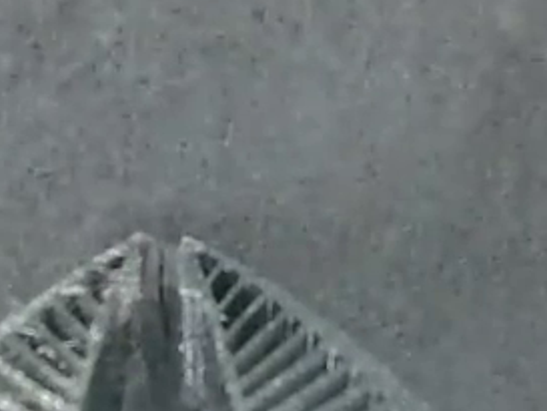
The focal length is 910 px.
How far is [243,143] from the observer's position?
0.424 feet

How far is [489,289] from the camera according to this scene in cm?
13.8

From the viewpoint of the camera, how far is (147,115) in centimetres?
12.6

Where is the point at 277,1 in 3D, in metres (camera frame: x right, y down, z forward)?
(0.001, -0.029, 0.128)

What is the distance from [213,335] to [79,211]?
0.03 m

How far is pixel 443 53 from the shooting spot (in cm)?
13.4

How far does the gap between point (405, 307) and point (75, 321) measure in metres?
0.05

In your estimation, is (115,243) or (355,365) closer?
(355,365)

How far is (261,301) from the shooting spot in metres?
0.11

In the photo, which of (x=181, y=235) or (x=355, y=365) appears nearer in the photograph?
(x=355, y=365)

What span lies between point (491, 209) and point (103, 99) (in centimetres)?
5.9

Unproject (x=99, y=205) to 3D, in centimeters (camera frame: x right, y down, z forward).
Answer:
(-2.4, 0.0, 12.6)

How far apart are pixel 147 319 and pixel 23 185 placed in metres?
0.03

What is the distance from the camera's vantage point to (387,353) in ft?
0.45

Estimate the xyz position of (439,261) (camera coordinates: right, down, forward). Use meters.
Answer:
(0.024, 0.008, 0.137)

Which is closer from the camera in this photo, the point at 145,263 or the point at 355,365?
the point at 355,365

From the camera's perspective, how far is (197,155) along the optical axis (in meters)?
0.13

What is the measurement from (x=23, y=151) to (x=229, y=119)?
0.03m

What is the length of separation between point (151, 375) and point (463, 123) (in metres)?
0.06

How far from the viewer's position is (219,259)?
123mm

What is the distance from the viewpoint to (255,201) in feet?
0.43
